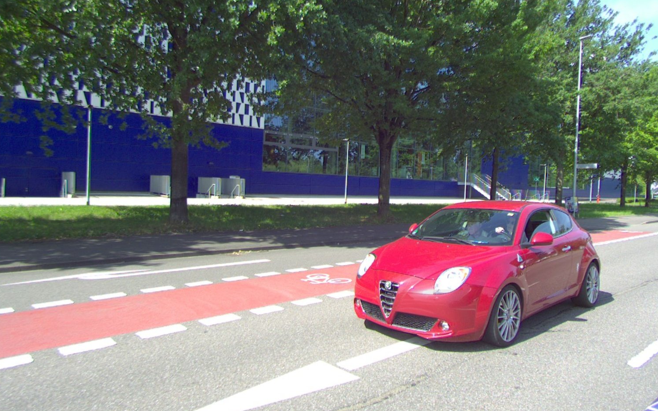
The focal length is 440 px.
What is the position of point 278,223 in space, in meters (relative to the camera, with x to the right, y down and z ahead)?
(-1.90, 0.66, 16.39)

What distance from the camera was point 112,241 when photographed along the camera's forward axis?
1111cm

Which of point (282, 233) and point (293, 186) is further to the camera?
point (293, 186)

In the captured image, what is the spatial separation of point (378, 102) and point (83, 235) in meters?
11.0

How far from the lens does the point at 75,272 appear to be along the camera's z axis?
7.77 m

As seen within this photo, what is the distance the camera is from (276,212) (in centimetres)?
2086

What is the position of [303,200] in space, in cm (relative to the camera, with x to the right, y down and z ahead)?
(-171, -33, 2880)

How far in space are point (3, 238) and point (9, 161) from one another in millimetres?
14784

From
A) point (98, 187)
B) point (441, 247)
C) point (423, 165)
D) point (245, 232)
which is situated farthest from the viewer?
point (423, 165)

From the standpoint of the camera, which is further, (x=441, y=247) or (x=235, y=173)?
(x=235, y=173)

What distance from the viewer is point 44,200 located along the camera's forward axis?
62.4 ft

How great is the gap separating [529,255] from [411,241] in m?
1.29

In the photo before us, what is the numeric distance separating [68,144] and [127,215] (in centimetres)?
1073

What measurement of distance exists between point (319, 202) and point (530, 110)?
1267 cm

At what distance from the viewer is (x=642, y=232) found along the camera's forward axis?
19281 mm

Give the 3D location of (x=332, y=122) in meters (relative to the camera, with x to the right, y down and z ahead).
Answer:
(0.20, -4.42, 24.05)

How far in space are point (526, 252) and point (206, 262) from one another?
6.60 m

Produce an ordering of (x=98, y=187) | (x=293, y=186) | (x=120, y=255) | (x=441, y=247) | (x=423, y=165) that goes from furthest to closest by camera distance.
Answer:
(x=423, y=165) > (x=293, y=186) > (x=98, y=187) > (x=120, y=255) > (x=441, y=247)

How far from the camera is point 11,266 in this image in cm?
784

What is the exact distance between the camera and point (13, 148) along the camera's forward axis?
21946mm

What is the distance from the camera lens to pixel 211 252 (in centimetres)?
1049

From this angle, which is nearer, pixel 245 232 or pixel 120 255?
pixel 120 255

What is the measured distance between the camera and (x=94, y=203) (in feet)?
62.7
